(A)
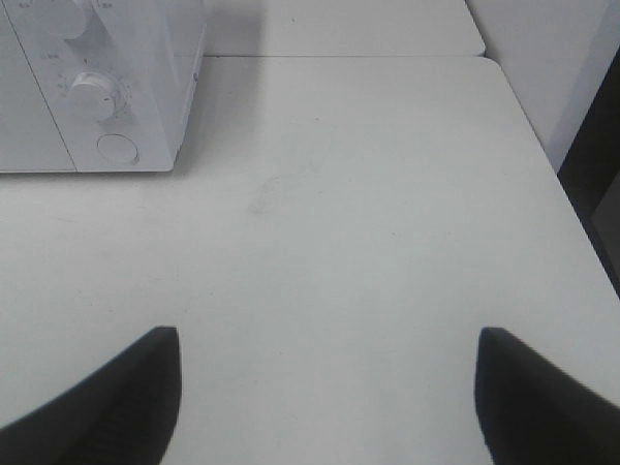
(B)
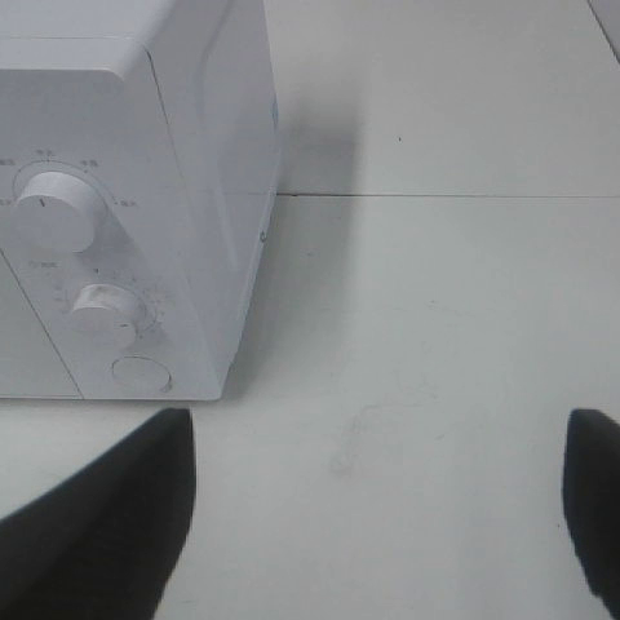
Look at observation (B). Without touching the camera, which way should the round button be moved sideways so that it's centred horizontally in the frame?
right
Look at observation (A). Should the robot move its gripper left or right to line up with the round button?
left
